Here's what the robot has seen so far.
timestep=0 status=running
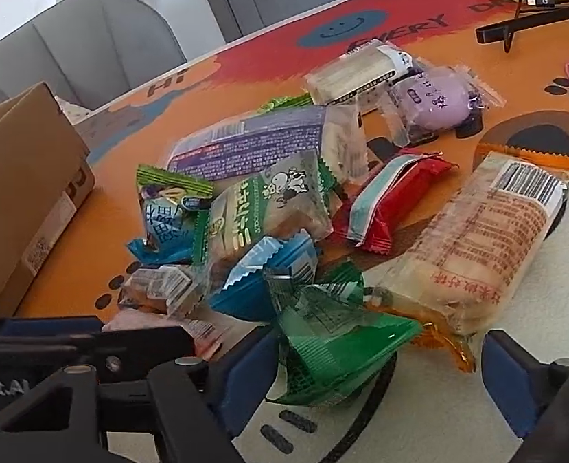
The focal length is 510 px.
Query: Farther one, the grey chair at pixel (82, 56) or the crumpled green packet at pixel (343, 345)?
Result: the grey chair
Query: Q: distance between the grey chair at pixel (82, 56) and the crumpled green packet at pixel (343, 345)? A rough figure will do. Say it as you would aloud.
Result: one hundred four centimetres
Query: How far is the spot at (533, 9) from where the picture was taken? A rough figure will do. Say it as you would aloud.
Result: thirty-six centimetres
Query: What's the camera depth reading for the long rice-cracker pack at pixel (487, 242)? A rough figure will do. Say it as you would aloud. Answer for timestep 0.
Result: seventeen centimetres
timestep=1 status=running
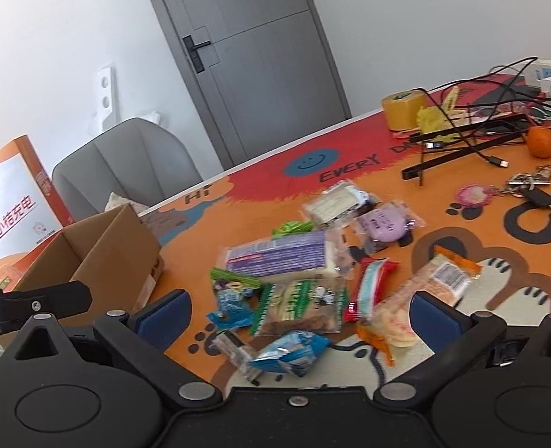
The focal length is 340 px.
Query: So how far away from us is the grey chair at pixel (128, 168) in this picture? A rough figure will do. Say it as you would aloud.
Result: one hundred three centimetres
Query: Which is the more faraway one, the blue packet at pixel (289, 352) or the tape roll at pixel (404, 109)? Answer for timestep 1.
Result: the tape roll
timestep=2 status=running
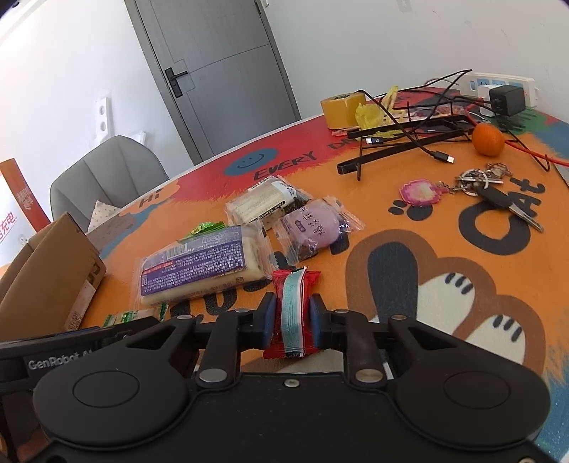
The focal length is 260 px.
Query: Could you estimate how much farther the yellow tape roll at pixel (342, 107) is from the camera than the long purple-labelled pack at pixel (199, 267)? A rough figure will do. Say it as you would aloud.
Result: twenty centimetres
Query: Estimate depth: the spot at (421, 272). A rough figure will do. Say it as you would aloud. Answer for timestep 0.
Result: seventeen centimetres
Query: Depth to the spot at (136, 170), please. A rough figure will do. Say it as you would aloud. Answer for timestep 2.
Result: eighty-four centimetres
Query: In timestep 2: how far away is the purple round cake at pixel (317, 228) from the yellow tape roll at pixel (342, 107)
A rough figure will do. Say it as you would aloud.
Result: twenty-eight centimetres
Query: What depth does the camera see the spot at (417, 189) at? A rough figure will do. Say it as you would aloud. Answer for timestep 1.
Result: thirty-seven centimetres
